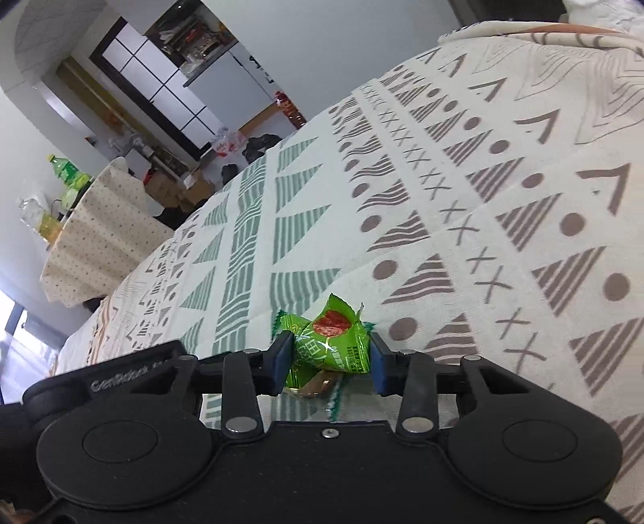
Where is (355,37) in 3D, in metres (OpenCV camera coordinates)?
(0.112, -0.998, 1.038)

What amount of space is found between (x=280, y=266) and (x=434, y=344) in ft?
0.53

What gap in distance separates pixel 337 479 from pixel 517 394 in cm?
5.0

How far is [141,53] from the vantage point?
1971mm

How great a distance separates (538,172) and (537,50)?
0.520 feet

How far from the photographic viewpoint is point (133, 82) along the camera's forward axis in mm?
2172

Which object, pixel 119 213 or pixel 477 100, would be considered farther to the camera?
pixel 119 213

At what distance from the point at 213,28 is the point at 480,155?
297.5cm

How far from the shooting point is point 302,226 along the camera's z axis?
11.25 inches

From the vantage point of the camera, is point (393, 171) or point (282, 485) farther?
point (393, 171)

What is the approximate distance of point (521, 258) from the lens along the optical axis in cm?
14.2

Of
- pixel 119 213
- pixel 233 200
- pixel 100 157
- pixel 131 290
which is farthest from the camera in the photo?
pixel 100 157

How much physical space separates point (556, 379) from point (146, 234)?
102.4 centimetres

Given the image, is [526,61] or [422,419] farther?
[526,61]

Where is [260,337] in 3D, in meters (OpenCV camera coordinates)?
(-0.056, 0.058, 0.234)

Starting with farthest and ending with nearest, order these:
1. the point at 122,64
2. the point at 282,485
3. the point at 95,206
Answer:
the point at 122,64
the point at 95,206
the point at 282,485

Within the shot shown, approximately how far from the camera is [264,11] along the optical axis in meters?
0.92

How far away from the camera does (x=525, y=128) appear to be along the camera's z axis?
0.18 meters

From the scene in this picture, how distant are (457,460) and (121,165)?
3.882ft

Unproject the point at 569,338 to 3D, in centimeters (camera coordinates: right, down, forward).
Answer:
(11.2, 3.4, 10.4)

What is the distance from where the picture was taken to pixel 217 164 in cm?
230.5

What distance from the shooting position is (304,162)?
1.190 ft

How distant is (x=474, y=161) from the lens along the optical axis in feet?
0.65
